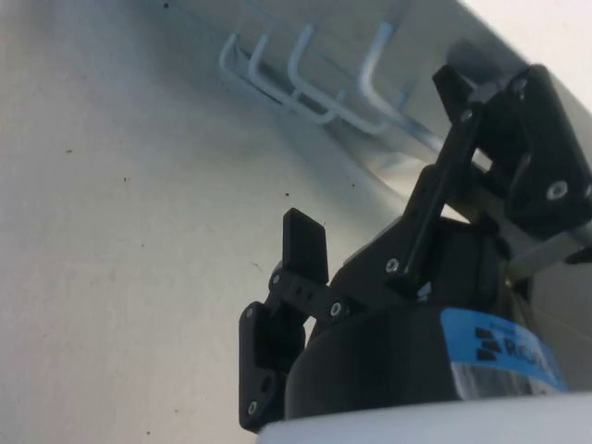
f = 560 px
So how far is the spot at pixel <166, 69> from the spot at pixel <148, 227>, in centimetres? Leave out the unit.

13.2

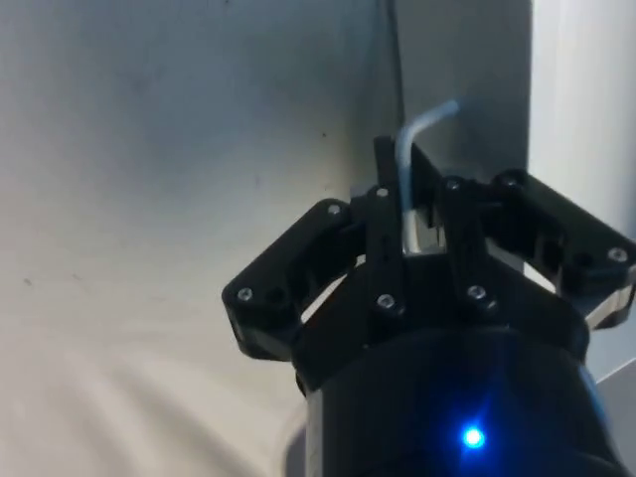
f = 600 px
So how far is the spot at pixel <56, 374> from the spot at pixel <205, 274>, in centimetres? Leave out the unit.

14.3

